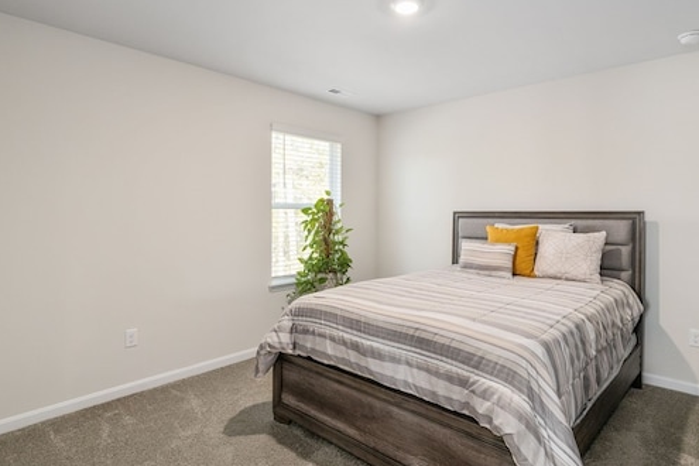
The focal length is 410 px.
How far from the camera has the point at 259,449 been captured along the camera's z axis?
2.21m

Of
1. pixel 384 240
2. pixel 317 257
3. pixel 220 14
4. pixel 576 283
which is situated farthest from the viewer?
pixel 384 240

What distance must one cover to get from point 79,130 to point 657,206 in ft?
13.1

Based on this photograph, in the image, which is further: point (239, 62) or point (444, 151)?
point (444, 151)

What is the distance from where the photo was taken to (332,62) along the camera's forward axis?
3.08 m

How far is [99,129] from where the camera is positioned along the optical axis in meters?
2.75

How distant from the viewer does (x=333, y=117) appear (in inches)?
168

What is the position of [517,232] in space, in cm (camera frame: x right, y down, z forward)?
(134, -1, 326)

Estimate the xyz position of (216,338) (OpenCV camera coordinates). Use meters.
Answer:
(-1.07, 0.85, 3.40)

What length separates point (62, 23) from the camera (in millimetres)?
2492

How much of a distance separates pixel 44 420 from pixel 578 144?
4.20 meters

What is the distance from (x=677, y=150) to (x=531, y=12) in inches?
62.1

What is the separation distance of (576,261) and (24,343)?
3577 mm

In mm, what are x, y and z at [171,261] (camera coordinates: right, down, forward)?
(-1322, 214, 3122)

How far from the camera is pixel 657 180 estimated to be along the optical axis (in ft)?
9.66

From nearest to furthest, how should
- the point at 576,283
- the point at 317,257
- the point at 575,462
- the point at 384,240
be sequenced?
the point at 575,462 < the point at 576,283 < the point at 317,257 < the point at 384,240

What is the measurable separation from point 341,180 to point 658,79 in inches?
110

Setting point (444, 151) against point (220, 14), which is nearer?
point (220, 14)

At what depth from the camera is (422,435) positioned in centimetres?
178

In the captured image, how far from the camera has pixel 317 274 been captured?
385 cm

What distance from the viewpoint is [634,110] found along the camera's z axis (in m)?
3.02

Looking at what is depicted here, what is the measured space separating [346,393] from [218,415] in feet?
3.27

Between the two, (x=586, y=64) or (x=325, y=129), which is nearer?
(x=586, y=64)
